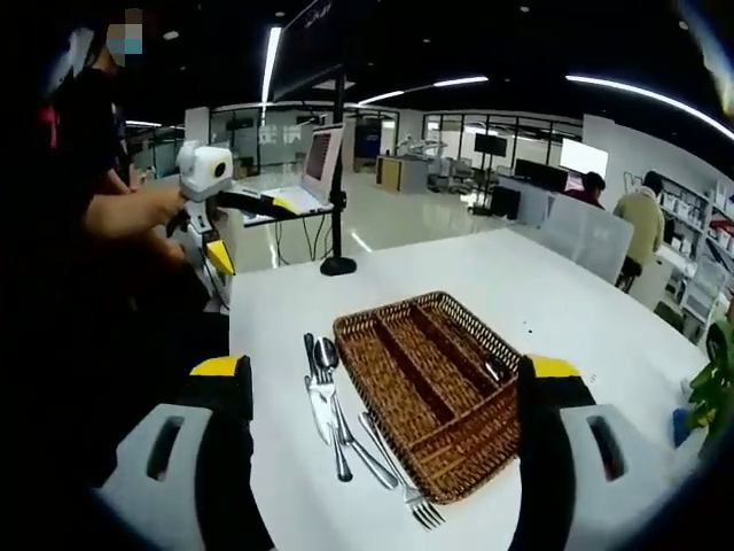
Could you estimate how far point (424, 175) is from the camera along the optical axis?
5361 mm

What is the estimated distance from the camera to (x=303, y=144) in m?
5.662

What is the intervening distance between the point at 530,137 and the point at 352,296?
6000 mm

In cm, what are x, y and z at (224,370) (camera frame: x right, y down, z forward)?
(-6.5, 4.8, 7.8)

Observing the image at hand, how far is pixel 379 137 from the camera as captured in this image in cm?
578.8

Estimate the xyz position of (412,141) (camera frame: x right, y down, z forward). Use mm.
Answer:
(802, -2854, 5575)

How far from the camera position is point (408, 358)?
35.7cm

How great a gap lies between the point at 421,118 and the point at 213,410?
6662mm

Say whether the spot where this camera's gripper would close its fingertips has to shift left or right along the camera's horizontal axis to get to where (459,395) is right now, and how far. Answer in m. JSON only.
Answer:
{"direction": "right", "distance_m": 0.114}

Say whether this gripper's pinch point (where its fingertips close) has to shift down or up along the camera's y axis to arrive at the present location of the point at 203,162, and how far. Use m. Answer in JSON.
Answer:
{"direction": "up", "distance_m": 0.183}

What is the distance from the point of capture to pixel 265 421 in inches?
10.38

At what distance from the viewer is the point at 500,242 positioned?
949mm

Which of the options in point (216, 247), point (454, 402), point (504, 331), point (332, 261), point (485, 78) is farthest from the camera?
point (485, 78)

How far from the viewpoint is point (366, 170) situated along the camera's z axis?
620.4cm

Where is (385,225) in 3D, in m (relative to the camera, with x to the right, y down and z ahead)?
(0.083, -0.440, 3.496)

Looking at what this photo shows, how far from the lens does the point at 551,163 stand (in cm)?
421.6

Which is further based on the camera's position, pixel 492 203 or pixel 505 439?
pixel 492 203

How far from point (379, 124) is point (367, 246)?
4.297 metres

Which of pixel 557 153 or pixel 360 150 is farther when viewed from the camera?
pixel 360 150

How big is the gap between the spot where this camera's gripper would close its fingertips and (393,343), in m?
0.289

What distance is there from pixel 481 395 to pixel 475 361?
0.077 meters

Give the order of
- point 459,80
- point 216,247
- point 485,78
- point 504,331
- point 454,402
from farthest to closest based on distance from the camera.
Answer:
1. point 459,80
2. point 485,78
3. point 504,331
4. point 454,402
5. point 216,247

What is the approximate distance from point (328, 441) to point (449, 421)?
0.168m

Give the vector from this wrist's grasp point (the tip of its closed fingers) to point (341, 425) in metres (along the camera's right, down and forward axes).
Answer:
(-0.066, 0.184, 0.152)

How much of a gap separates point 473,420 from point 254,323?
449 mm

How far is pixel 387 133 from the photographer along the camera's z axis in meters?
5.743

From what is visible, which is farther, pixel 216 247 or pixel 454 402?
pixel 454 402
